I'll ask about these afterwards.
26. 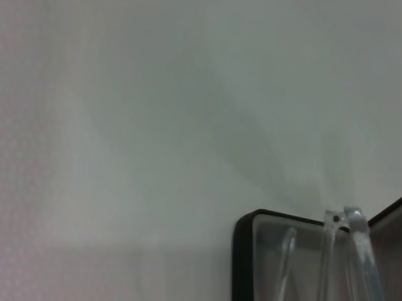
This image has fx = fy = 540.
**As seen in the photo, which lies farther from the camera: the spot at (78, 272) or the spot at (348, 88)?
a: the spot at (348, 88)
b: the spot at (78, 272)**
a: the spot at (348, 88)

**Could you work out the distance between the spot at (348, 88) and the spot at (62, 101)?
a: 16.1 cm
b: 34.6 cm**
a: 16.1 cm

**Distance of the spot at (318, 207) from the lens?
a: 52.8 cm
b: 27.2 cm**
b: 27.2 cm

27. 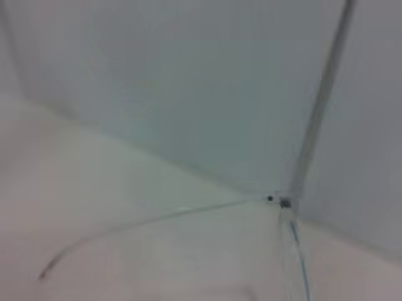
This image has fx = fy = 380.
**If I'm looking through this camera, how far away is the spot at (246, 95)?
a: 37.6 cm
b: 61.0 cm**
a: 37.6 cm

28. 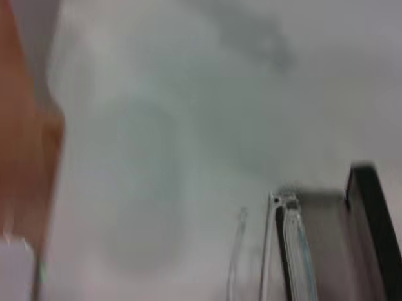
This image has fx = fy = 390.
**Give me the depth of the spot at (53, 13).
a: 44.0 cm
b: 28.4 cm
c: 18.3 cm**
a: 44.0 cm

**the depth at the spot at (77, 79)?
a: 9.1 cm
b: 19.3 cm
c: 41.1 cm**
c: 41.1 cm

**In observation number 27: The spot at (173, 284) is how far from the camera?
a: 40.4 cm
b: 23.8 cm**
a: 40.4 cm

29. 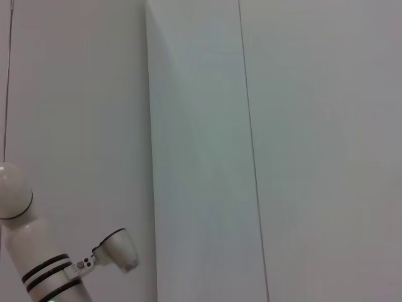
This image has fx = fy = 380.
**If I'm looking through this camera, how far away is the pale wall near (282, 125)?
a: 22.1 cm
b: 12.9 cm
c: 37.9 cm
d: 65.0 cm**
d: 65.0 cm

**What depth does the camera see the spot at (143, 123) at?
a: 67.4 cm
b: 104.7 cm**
b: 104.7 cm

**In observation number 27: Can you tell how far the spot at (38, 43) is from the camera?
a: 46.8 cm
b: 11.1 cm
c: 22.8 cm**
a: 46.8 cm

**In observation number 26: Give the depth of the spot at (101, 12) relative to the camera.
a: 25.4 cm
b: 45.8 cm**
a: 25.4 cm

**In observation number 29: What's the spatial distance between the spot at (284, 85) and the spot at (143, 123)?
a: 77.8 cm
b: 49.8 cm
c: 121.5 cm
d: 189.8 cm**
b: 49.8 cm

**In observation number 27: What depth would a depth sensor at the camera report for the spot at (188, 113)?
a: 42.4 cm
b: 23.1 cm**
a: 42.4 cm

